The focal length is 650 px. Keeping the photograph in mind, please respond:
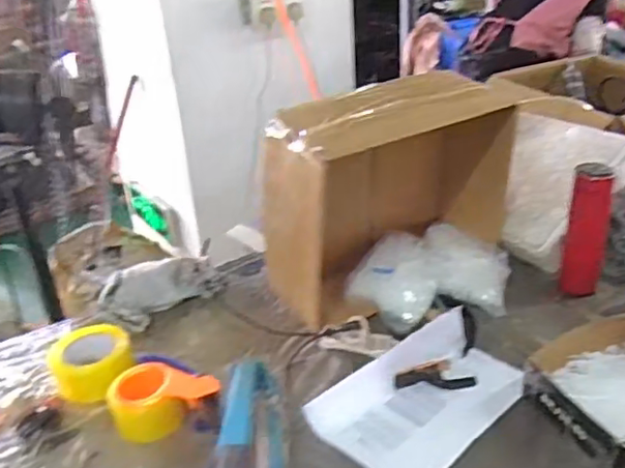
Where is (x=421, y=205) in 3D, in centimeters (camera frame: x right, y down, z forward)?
(21.2, -5.5, 125.4)

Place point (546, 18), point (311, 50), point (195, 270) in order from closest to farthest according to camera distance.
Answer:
point (195, 270) → point (311, 50) → point (546, 18)

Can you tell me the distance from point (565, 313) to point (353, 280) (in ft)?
1.260

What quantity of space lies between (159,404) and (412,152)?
62.8 centimetres

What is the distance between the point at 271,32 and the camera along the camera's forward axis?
176.8 cm

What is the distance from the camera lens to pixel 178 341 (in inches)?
42.64

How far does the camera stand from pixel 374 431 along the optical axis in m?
0.882

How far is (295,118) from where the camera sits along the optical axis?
3.364ft

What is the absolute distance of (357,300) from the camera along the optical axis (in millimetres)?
1107

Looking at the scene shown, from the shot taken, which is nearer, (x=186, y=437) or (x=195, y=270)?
(x=186, y=437)

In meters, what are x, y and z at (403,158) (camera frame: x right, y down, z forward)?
(0.168, -0.139, 1.197)

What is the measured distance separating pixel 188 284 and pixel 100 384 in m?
0.273

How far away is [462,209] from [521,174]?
135mm

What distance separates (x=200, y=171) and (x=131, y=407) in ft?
3.553

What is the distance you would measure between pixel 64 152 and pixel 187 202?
0.602 m

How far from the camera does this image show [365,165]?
3.857 ft

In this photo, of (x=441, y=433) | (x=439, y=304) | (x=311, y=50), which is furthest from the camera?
(x=311, y=50)

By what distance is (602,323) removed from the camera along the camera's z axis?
1004 mm

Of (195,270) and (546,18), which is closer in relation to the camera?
(195,270)

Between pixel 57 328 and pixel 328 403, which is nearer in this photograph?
pixel 328 403

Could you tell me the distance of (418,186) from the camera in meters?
1.233

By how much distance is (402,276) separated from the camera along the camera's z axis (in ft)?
3.531

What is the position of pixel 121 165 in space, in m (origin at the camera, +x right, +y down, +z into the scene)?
(-0.645, -0.233, 2.186)
